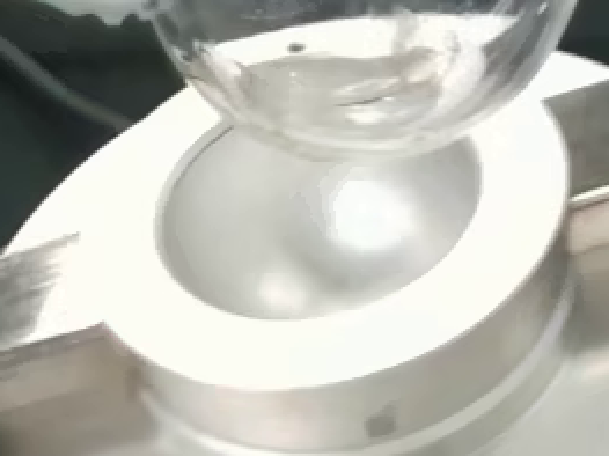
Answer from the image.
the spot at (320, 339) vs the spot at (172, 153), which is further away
spot at (172, 153)
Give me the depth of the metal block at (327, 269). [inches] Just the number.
8.9
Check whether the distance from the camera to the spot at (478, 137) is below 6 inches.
Nope.
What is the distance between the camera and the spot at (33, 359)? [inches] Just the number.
8.6
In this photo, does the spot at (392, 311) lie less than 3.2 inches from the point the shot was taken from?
Nope.
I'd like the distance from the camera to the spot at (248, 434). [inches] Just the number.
8.2
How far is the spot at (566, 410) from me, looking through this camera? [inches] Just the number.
8.5
